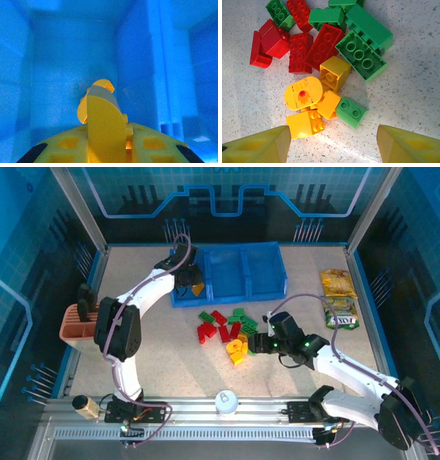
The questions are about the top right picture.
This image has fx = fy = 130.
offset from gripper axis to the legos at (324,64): 11 millimetres to the left, 16 millimetres up
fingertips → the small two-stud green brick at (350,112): 65 millimetres
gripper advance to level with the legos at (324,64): 99 millimetres
